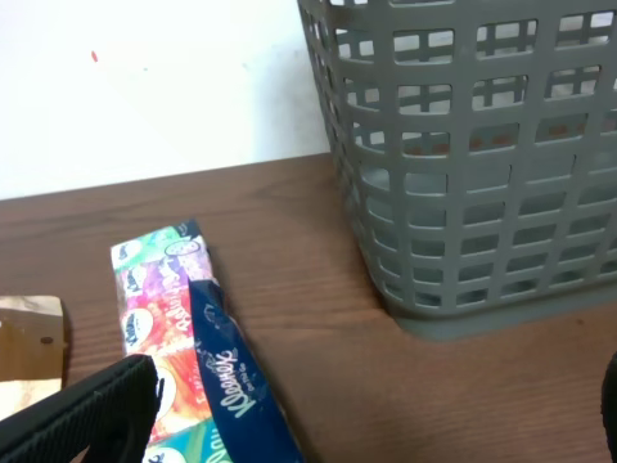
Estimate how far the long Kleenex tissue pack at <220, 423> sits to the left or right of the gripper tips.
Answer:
Left by 0.066 meters.
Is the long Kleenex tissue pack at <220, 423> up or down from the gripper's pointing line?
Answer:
Down.
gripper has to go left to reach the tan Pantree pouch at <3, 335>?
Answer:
Yes.
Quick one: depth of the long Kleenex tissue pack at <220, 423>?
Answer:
0.202 meters.
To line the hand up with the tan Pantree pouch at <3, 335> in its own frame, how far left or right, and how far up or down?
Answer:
Left by 0.260 meters, then down by 0.130 meters.
